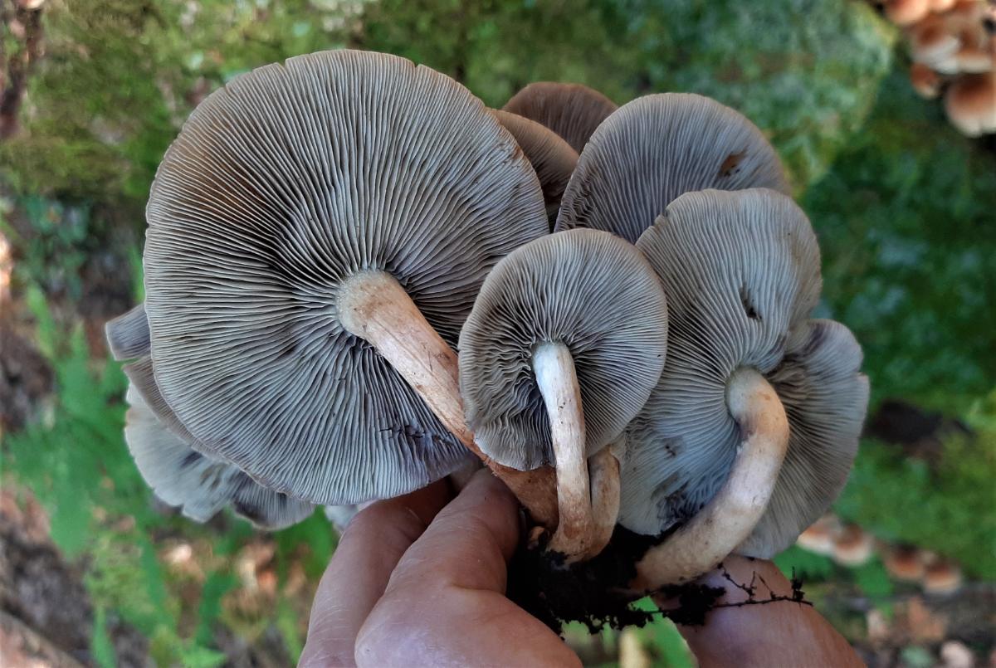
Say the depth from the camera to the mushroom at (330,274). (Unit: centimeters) 12.8
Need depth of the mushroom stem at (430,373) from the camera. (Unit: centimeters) 12.4
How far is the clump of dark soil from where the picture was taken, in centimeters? 13.8
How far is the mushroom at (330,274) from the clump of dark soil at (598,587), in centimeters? 7.9
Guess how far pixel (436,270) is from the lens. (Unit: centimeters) 13.5
